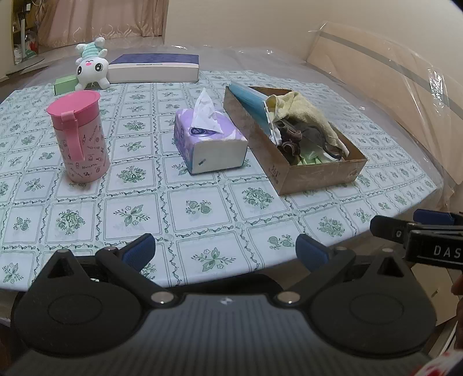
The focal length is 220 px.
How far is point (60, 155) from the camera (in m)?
0.345
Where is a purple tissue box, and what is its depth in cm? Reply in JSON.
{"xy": [208, 142], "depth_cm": 33.0}
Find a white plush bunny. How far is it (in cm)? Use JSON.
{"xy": [91, 68], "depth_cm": 52.6}
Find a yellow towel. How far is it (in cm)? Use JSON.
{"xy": [304, 107], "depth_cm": 46.0}
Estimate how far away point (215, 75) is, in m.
0.792
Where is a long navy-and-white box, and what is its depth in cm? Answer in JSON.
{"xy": [155, 68], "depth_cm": 63.3}
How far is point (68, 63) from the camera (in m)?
0.805
